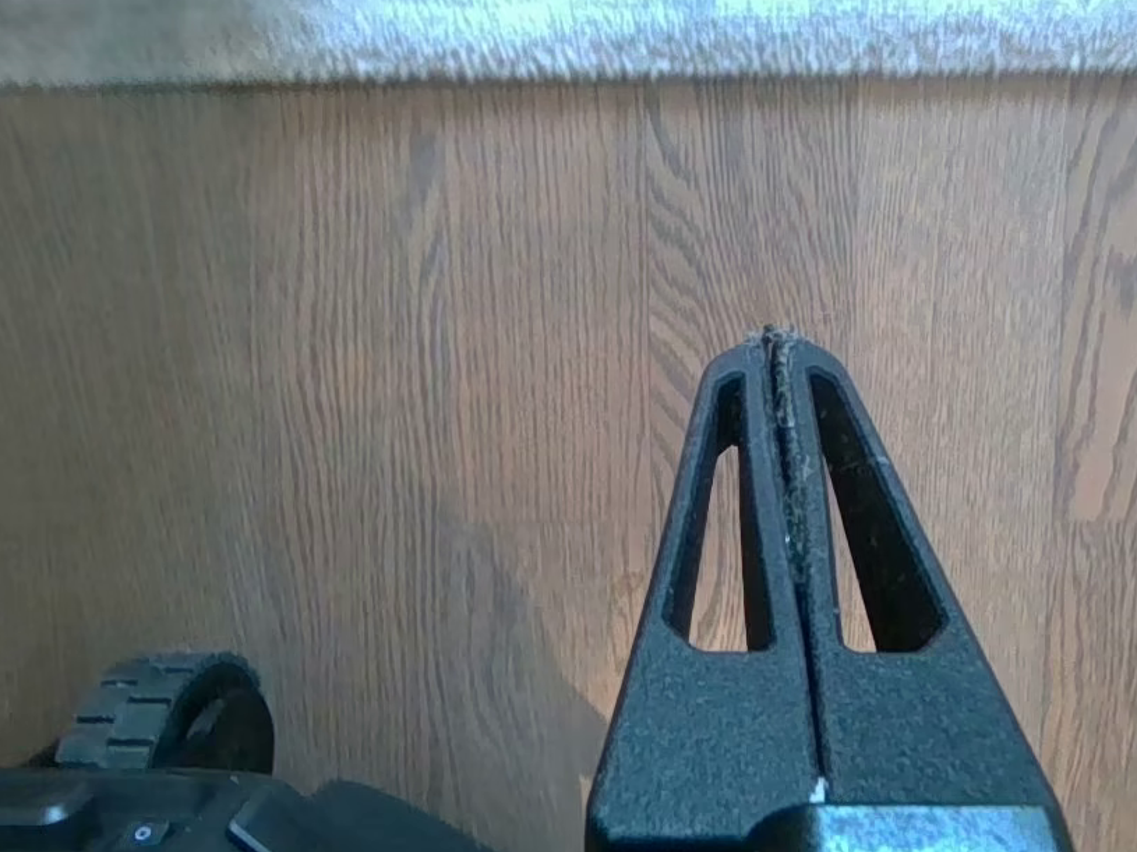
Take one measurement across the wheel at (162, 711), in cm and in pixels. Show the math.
True span ≈ 10.2 cm
Opposite edges: (81, 709), (269, 714)
Span in the image = sqrt((269 - 81)^2 + (714 - 709)^2) = 188 px
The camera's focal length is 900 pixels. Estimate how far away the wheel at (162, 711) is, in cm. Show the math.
Distance from the camera = focal length * true span / span in the image = 900 * 10.2 / 188 = 48.8 cm
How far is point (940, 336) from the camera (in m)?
0.540
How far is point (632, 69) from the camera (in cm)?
52.2
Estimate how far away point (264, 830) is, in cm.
37.7
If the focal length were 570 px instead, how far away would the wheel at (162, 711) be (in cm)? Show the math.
Distance from the camera = focal length * true span / span in the image = 570 * 10.2 / 188 = 30.9 cm
